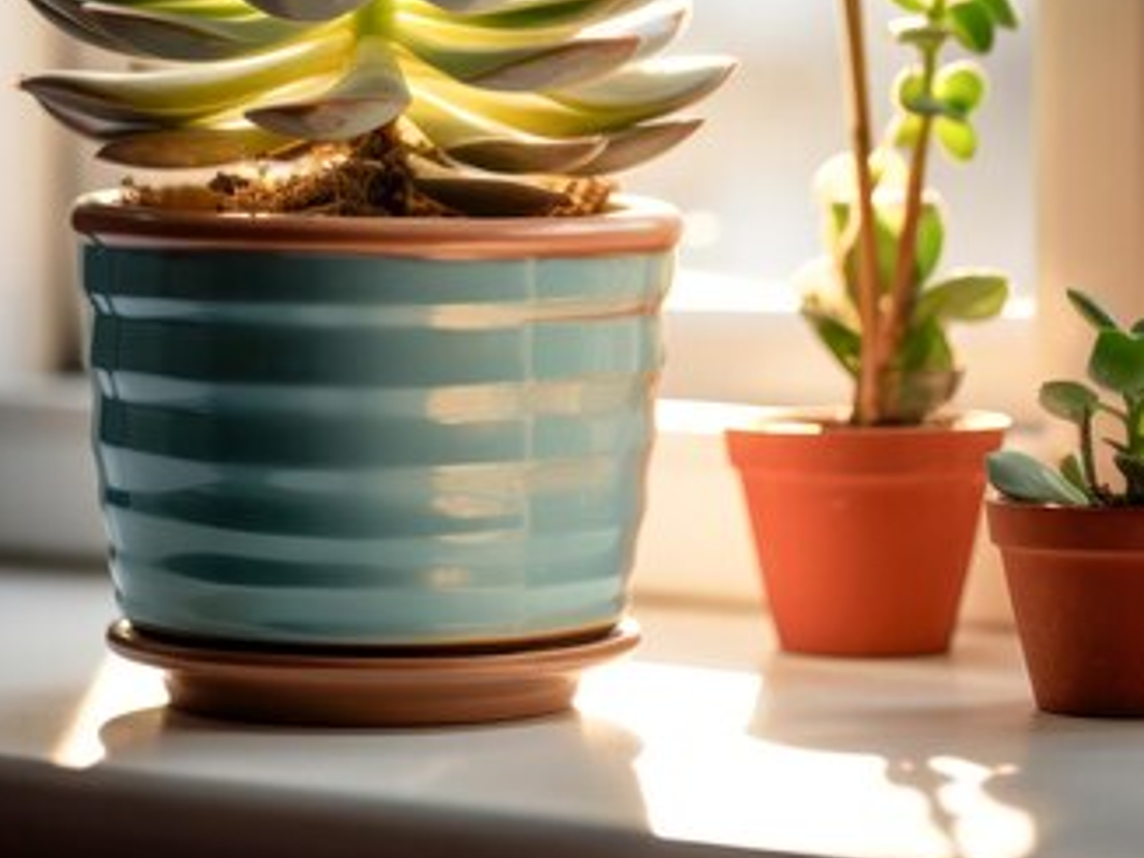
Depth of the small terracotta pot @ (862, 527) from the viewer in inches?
39.7 inches

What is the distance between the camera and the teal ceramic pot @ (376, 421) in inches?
37.0 inches

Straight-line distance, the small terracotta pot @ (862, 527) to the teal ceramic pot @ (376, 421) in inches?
5.1 inches

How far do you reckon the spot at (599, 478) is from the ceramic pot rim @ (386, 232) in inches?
2.8 inches

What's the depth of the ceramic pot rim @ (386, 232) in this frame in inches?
36.9 inches

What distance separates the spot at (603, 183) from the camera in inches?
38.7 inches

